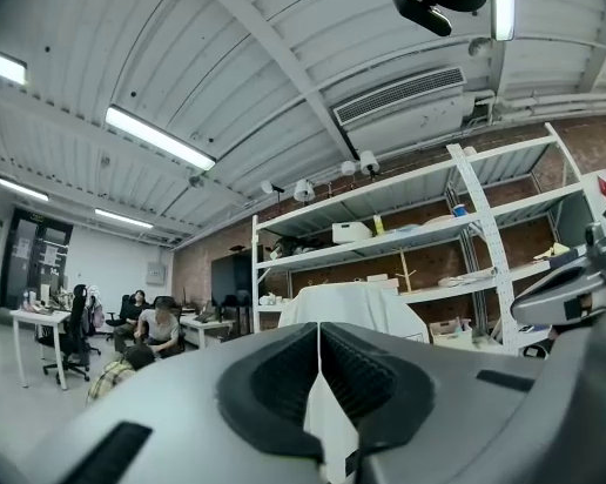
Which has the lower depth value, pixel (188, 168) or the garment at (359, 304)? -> The garment at (359, 304).
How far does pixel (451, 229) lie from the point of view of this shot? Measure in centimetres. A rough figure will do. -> Around 97 centimetres.
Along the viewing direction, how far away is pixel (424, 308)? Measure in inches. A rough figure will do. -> Around 54 inches.
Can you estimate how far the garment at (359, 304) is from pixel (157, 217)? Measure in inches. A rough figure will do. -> Around 174 inches.
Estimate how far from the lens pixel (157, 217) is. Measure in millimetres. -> Around 3304 millimetres.
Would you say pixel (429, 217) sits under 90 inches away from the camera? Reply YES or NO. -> YES.
